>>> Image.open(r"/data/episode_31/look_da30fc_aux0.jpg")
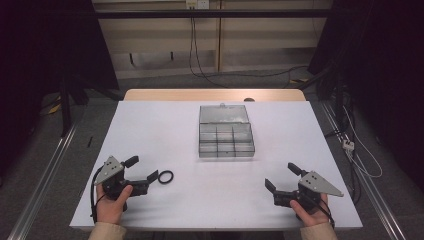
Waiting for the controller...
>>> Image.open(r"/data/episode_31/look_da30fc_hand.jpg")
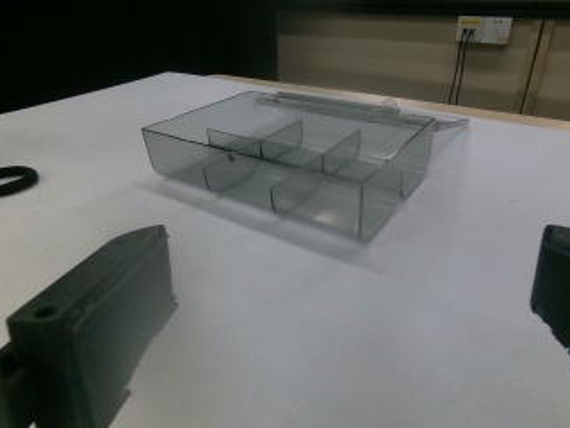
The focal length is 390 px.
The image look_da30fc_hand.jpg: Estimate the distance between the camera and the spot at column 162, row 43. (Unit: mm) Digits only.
973
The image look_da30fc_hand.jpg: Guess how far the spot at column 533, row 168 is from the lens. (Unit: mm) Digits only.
292
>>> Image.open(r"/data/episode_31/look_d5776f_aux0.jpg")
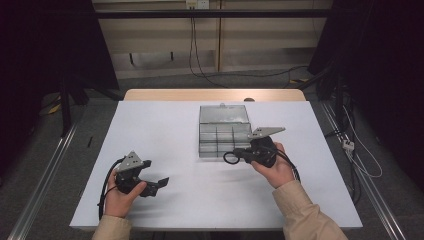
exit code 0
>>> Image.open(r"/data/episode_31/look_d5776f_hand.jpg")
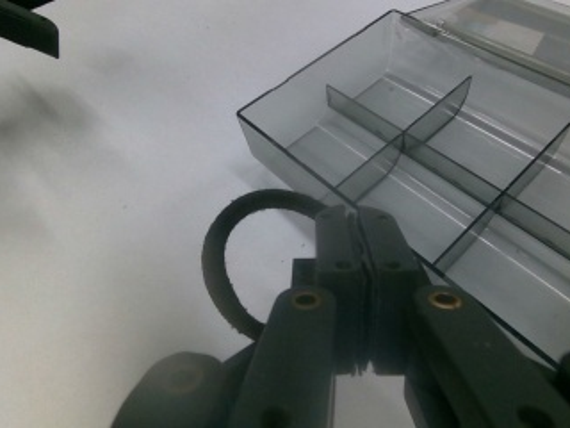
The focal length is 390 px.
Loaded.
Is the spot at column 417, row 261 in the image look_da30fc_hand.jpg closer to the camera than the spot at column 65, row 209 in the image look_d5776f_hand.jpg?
Yes
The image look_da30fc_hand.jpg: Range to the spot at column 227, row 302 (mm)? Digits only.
194
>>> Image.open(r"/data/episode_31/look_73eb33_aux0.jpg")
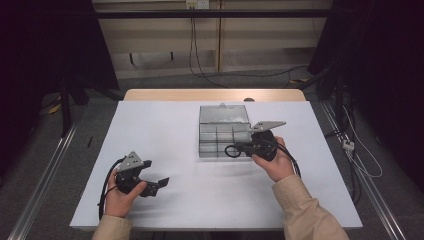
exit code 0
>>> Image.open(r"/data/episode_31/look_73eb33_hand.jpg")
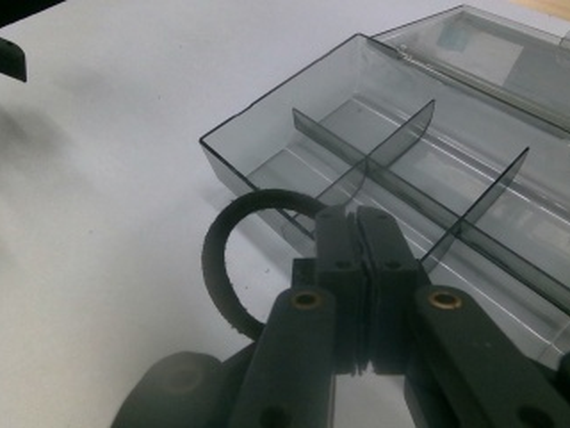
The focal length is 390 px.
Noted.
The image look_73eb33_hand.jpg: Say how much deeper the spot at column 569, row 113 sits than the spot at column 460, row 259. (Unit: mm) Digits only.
41
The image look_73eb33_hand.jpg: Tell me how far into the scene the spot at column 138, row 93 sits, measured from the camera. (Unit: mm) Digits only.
311
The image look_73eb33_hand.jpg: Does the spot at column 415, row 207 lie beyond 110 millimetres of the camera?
Yes
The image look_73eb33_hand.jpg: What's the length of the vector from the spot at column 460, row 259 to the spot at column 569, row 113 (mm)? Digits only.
130
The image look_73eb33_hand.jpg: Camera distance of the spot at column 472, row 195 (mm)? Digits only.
204
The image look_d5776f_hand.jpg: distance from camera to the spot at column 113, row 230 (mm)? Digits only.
231
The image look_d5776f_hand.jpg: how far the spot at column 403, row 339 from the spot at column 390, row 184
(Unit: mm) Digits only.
144
